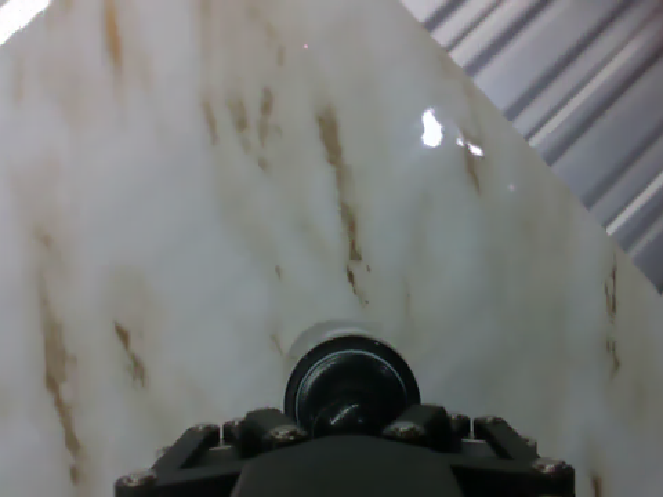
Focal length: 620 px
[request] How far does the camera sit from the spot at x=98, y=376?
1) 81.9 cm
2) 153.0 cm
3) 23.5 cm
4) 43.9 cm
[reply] 4
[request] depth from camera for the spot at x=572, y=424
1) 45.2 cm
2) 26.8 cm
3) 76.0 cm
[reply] 1
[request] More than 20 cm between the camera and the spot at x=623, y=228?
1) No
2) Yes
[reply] 2
